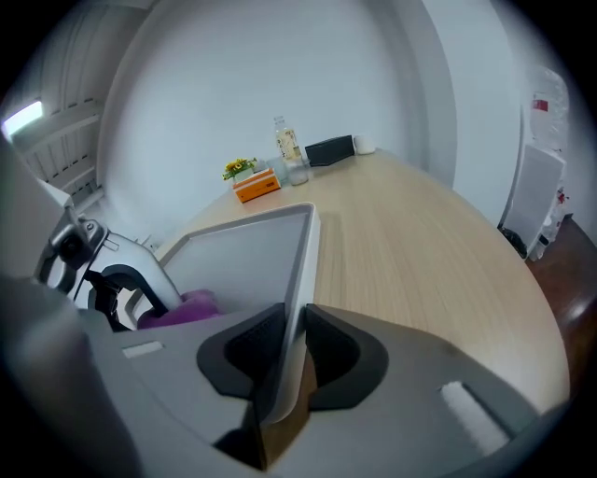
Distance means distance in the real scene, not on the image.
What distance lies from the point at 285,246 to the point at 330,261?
0.059 metres

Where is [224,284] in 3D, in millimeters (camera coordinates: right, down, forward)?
(-92, 58, 157)

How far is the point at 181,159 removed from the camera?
0.836 meters

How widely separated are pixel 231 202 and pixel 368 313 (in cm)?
63.9

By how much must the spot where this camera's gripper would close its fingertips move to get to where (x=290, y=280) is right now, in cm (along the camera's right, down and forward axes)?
(-0.2, -0.9, 3.3)

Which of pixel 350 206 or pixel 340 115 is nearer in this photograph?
pixel 350 206

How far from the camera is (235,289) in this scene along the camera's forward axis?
14.8 centimetres

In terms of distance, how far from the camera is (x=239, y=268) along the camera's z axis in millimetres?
171

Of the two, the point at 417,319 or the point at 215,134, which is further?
the point at 215,134

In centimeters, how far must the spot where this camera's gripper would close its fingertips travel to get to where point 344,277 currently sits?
6.2

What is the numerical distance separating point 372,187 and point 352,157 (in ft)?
1.299

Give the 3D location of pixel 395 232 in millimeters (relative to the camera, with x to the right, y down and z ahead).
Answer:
(120, -5, 157)

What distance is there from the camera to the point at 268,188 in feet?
1.538

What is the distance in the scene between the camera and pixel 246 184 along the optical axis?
45.2 centimetres

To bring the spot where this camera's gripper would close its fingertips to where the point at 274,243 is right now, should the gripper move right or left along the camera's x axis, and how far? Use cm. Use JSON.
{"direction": "left", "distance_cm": 2.6}

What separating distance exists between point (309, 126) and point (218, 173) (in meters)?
0.705

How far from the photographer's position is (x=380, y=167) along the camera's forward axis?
363 millimetres

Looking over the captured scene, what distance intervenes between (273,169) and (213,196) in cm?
84.2

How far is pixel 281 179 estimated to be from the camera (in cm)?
56.3

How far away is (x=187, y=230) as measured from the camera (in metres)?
0.508

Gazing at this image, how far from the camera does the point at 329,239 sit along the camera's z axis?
0.620 feet

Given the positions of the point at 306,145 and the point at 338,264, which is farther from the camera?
the point at 306,145

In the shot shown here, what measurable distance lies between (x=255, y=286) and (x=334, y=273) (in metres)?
0.087

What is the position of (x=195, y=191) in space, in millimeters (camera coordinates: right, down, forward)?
(-876, -383, 1005)

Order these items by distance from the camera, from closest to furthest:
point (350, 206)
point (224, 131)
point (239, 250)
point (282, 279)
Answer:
point (282, 279), point (239, 250), point (350, 206), point (224, 131)

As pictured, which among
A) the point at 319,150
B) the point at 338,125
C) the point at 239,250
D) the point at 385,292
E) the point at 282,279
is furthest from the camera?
the point at 338,125

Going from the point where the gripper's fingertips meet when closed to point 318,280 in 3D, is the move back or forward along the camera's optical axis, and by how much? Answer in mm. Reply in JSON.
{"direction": "forward", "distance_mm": 37}
